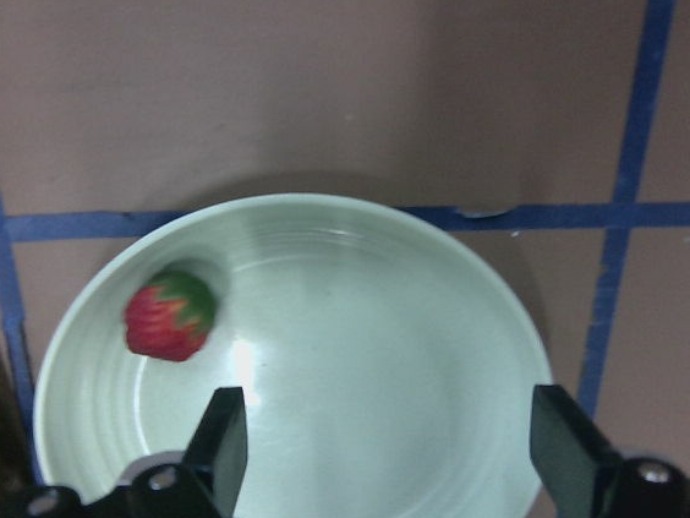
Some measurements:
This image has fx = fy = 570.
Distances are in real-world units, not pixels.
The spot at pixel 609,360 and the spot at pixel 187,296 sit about 17 cm from each other.
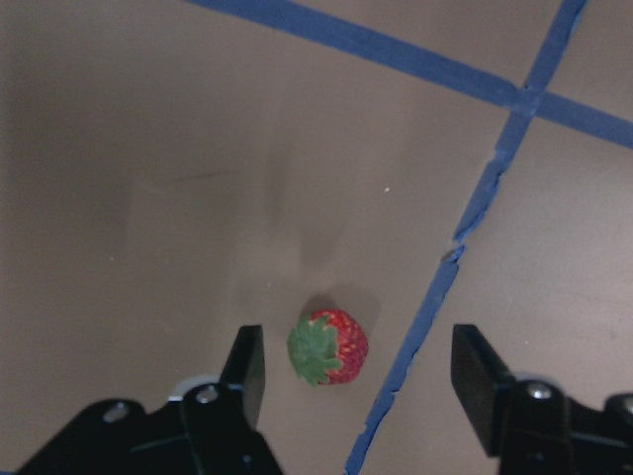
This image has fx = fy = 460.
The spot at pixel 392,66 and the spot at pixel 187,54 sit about 7 cm from each other.
